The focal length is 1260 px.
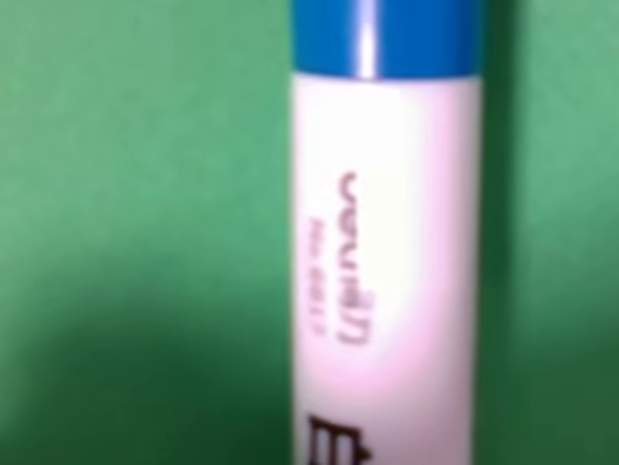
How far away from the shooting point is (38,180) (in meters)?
0.116

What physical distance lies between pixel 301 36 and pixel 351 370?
2.7cm

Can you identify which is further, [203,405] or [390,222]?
[203,405]

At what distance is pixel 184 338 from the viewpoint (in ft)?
0.390

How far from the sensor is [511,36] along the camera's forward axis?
0.361 feet

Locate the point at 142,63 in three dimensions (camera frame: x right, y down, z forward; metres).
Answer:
(-0.015, -0.015, 0.112)

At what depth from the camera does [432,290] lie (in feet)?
0.329

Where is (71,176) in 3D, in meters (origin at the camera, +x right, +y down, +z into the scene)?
(-0.021, -0.005, 0.115)

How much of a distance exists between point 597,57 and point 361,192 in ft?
0.090

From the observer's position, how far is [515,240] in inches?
4.51

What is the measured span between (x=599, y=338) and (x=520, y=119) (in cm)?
2.2

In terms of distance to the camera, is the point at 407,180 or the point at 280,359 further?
the point at 280,359

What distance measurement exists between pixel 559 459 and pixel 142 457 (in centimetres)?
4.0

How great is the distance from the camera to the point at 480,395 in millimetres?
118

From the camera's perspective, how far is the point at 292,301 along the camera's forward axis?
117 mm

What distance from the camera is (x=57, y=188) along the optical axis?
116 mm

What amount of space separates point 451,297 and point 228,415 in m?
0.029

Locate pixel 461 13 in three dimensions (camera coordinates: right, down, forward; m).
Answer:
(0.012, -0.017, 0.096)

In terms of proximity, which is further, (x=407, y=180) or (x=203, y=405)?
(x=203, y=405)

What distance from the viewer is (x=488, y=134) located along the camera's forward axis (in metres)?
0.112
